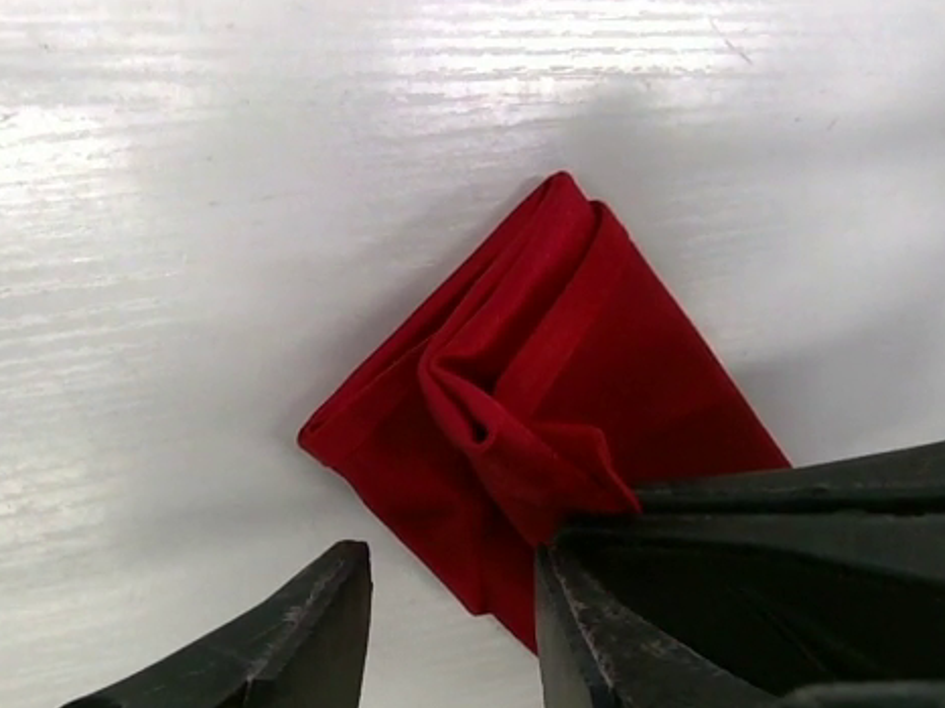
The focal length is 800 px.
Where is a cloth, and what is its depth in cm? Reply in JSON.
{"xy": [550, 384], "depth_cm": 16.8}
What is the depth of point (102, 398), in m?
0.16
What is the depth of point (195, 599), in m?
0.18
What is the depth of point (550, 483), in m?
0.15
